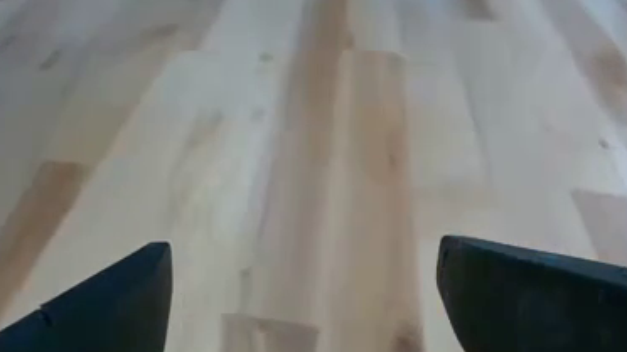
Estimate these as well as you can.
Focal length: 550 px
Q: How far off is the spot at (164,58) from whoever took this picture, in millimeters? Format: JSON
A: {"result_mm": 406}
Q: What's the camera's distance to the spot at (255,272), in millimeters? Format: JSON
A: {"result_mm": 255}
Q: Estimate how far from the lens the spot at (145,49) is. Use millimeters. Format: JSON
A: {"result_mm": 413}
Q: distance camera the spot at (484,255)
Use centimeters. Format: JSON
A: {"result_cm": 9.3}
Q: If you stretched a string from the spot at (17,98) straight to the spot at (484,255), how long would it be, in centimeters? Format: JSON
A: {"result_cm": 34.6}
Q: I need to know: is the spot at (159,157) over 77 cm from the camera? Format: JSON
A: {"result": false}
